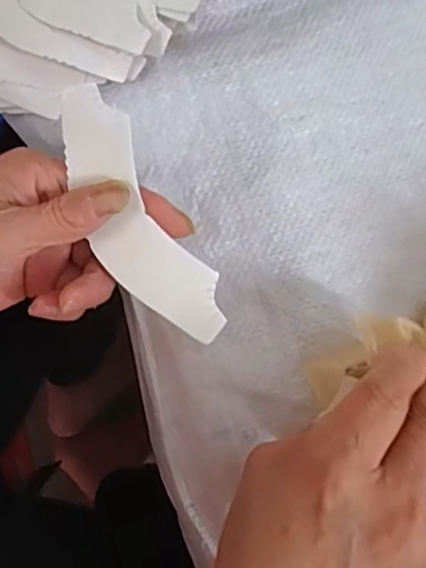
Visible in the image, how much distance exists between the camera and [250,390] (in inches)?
11.95

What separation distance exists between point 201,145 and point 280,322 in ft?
0.319

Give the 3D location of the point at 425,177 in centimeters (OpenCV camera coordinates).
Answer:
(10.9, -5.8, 32.9)

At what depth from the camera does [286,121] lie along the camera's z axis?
0.315 metres

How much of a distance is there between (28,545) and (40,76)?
1.199ft

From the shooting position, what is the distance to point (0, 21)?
276mm

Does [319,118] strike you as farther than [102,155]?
Yes

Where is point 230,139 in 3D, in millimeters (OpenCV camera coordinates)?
(8, -76, 311)

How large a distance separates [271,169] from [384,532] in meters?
0.173

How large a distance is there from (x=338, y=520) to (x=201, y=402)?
4.03 inches

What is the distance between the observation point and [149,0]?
277 millimetres

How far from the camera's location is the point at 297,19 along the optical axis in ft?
1.053

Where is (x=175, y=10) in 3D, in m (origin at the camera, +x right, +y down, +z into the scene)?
(-0.018, -0.133, 0.280)

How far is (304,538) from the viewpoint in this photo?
0.712 feet

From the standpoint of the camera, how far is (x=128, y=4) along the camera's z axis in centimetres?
27.4

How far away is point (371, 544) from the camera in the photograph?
0.212m

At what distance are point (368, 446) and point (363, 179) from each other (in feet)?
0.501

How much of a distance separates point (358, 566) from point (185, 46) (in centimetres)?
24.0

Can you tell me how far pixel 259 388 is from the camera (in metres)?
0.304

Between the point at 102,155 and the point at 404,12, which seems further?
the point at 404,12
